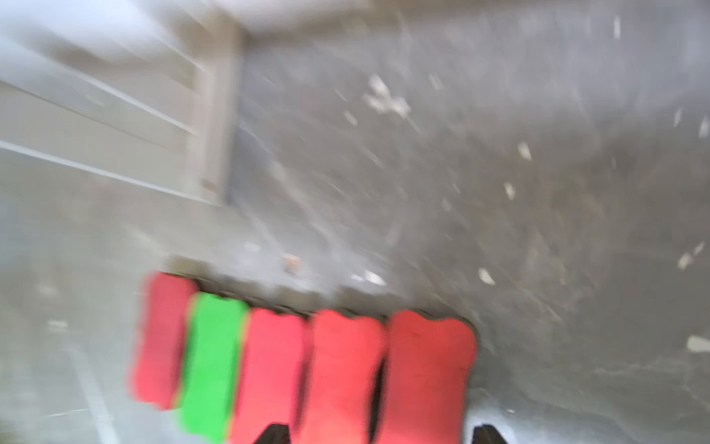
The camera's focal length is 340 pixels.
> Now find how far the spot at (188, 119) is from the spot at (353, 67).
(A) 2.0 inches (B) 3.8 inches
B
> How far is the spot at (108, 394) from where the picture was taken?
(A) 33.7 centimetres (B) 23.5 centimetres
B
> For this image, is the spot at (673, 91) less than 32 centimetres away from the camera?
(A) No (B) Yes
B
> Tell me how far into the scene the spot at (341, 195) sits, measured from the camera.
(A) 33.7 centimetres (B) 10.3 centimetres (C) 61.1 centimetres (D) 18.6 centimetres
D
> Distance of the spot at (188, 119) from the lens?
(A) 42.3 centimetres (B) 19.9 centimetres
B
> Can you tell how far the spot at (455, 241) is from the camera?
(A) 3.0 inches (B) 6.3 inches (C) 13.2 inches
B
